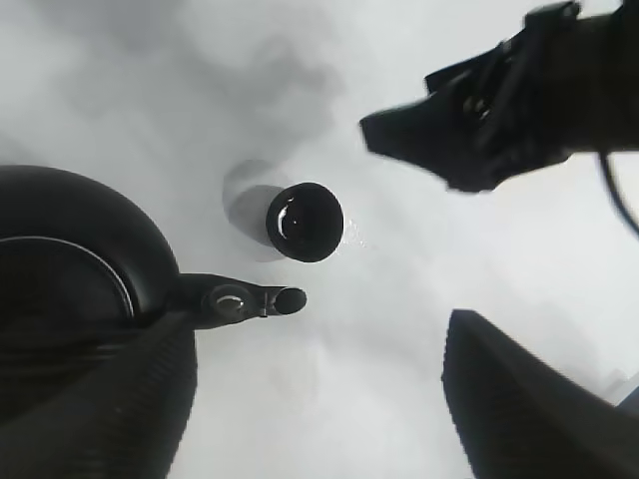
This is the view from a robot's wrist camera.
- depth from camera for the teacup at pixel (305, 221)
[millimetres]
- ~336 mm.
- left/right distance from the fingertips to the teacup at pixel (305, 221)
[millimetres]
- Left: 6 mm.
